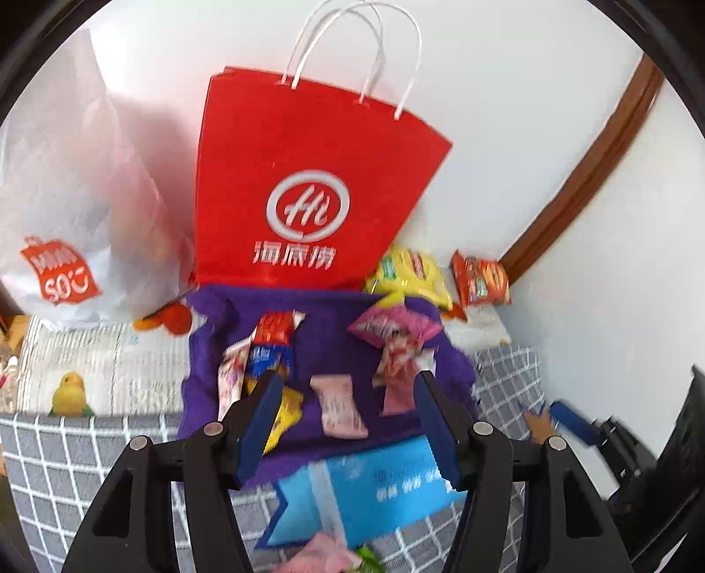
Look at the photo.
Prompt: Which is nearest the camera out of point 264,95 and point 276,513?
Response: point 264,95

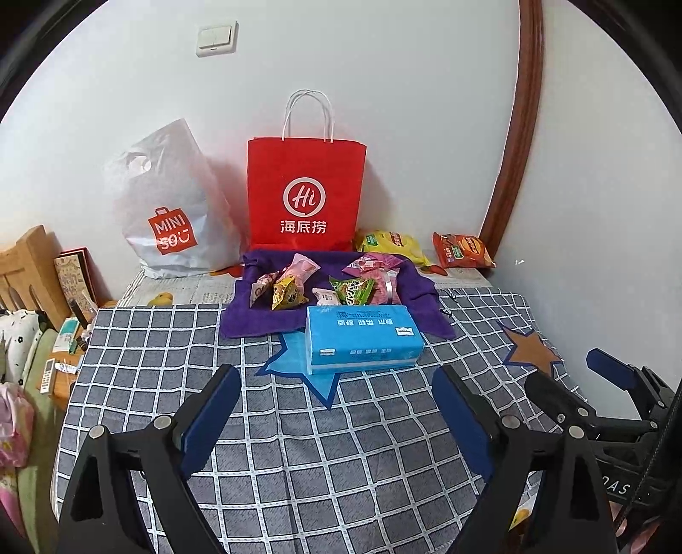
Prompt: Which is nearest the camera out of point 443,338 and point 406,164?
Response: point 443,338

